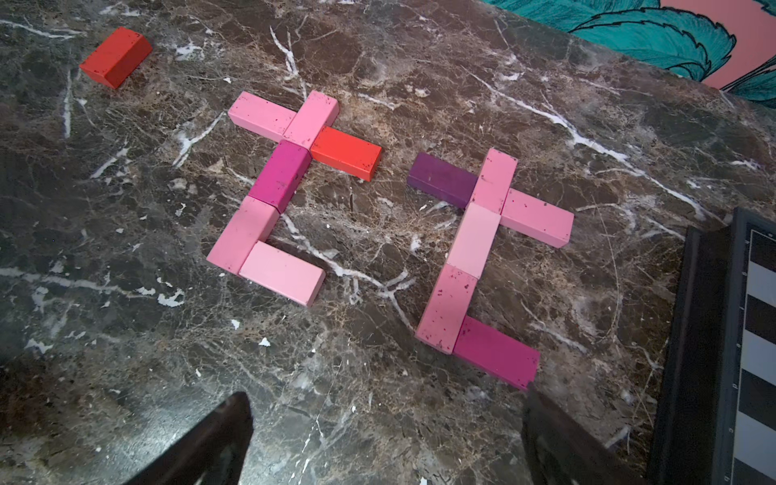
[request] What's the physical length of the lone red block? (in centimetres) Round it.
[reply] Roughly 6 cm.
